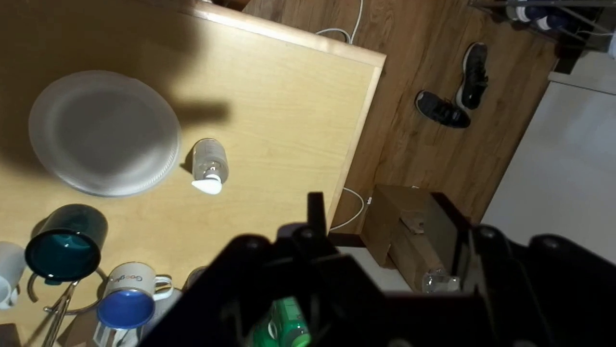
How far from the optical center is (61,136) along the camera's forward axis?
56.8 cm

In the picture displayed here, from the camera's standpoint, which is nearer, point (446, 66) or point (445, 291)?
point (445, 291)

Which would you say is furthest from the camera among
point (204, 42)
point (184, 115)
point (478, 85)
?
point (478, 85)

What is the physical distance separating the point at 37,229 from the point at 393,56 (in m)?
1.414

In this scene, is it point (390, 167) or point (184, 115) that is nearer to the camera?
point (184, 115)

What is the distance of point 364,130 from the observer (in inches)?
66.22

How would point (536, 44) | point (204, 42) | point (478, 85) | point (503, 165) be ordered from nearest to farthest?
point (204, 42) → point (478, 85) → point (536, 44) → point (503, 165)

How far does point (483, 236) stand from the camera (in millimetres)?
123

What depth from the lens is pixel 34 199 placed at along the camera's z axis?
602 mm

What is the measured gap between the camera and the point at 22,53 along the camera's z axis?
51.5cm

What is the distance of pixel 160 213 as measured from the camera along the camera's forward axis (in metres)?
0.685

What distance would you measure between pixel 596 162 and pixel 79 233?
80.12 inches

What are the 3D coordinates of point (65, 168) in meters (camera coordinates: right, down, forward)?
(-0.409, -0.009, 0.588)

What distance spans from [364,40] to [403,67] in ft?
0.784

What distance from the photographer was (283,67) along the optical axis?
641 mm

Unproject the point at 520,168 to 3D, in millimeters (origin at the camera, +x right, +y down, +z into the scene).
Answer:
(1190, -30, 2005)

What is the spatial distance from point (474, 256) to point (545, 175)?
6.963 ft

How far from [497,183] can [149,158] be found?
205.7 centimetres

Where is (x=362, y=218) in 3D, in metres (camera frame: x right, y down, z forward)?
(0.277, 0.237, 1.908)

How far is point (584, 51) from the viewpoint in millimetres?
1765

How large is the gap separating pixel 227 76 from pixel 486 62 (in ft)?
5.085

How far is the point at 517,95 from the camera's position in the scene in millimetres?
1876

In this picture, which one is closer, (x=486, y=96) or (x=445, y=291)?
(x=445, y=291)
